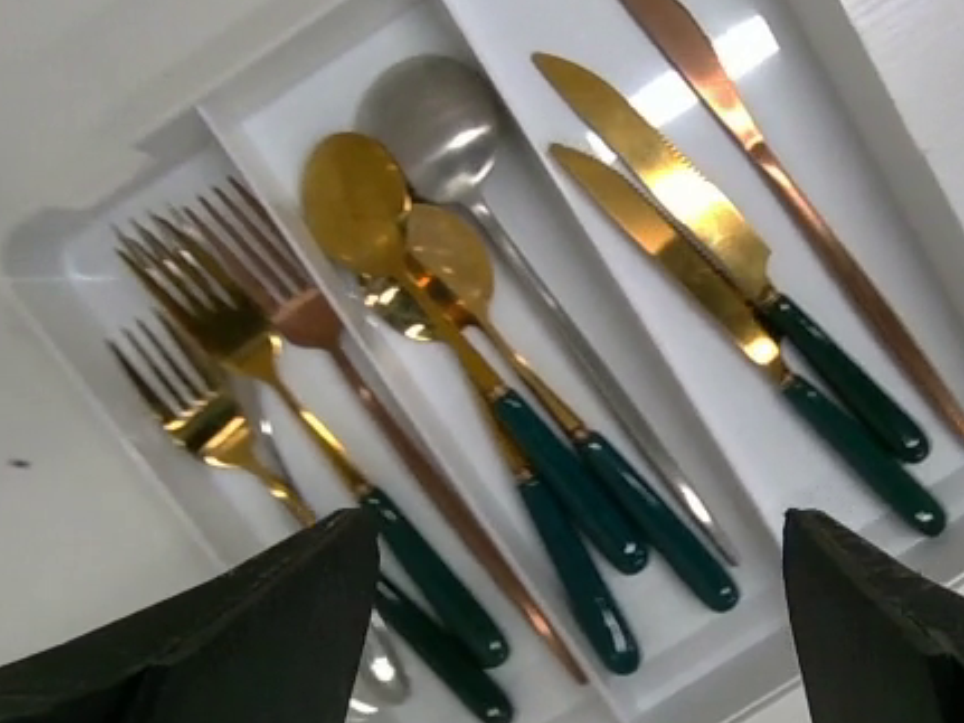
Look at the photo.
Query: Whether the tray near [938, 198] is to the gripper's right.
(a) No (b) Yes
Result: (b) Yes
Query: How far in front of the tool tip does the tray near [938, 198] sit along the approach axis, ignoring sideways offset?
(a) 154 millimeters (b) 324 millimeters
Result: (a) 154 millimeters
